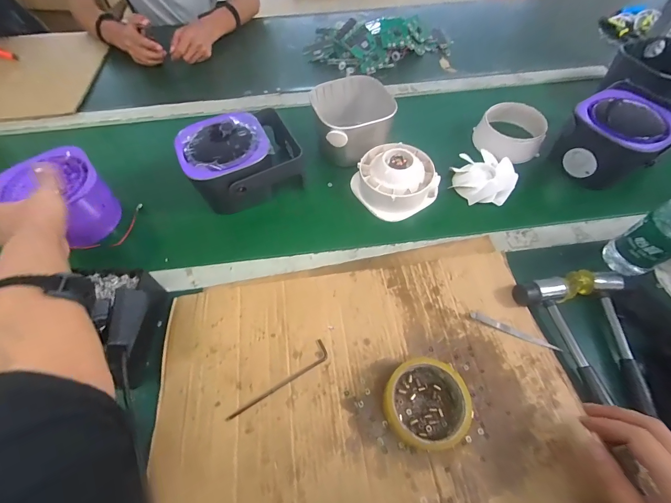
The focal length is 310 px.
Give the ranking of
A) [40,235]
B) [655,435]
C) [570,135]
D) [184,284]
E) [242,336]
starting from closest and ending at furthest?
[655,435] < [40,235] < [242,336] < [184,284] < [570,135]

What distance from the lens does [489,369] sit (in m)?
0.394

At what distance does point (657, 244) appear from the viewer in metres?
0.420

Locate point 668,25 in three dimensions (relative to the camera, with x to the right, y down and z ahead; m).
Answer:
(0.716, -0.486, 0.662)

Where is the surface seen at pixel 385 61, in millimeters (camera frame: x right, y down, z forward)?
(121, -461, 743)

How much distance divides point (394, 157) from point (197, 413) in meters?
0.475

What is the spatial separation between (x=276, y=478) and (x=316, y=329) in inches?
6.61

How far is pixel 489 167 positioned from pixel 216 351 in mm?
545

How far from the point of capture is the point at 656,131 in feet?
1.708

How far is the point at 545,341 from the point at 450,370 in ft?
0.516

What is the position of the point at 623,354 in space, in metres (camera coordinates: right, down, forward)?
(0.367, 0.132, 0.391)

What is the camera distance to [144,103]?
778mm

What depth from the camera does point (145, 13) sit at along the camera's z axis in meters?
0.969

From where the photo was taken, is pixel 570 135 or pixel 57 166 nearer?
pixel 57 166

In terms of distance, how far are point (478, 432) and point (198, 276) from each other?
43.2cm

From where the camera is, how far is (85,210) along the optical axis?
20.02 inches

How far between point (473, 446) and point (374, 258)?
0.872ft

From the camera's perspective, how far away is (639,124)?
541 mm

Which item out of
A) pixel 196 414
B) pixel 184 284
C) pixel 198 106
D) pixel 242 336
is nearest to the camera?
pixel 196 414

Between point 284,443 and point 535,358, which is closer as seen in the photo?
point 284,443

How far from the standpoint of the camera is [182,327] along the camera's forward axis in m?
0.419

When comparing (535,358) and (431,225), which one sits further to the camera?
(431,225)

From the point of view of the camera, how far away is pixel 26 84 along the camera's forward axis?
75.1 cm
